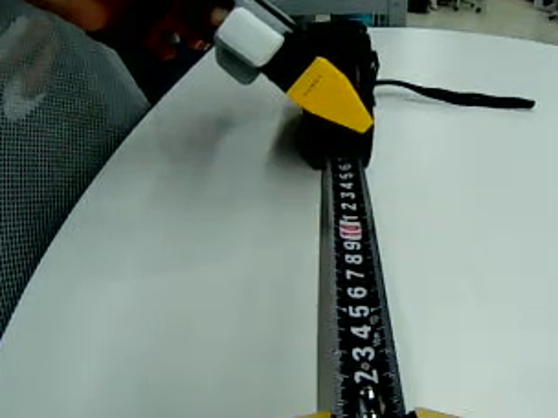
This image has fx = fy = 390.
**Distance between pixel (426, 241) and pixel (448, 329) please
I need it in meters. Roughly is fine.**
0.06 meters

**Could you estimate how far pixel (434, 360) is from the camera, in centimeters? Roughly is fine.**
14 centimeters

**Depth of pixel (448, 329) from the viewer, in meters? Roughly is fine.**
0.15 meters

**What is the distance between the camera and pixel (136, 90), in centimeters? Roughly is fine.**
37 centimeters

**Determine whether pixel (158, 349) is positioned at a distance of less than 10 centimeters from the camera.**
no

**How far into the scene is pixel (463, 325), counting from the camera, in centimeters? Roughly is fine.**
15 centimeters

